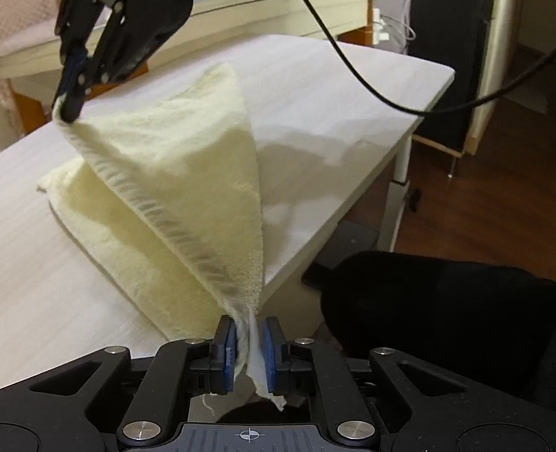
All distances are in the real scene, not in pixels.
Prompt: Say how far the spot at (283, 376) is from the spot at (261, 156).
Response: 0.211 metres

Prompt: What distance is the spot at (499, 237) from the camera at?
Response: 1.137 metres

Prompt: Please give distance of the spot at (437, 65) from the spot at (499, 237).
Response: 0.910 metres

